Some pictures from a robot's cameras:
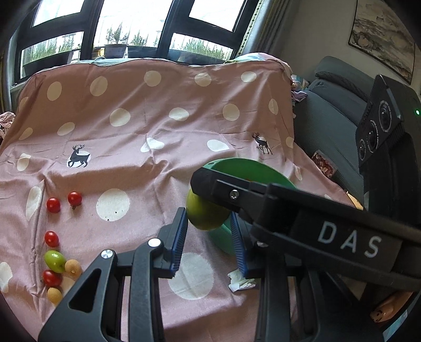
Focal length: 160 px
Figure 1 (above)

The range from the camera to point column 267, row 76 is fifty-six centimetres.
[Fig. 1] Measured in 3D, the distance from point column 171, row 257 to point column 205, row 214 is four centimetres.
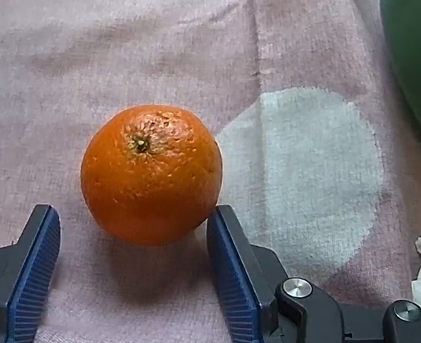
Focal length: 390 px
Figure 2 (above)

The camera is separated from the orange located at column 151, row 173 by ten centimetres.
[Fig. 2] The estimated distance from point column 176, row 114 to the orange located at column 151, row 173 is two centimetres.
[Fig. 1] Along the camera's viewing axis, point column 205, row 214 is ten centimetres out.
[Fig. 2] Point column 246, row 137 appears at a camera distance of fourteen centimetres.
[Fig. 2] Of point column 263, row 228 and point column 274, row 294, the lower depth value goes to point column 274, row 294.
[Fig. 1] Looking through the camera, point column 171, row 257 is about seven centimetres away.
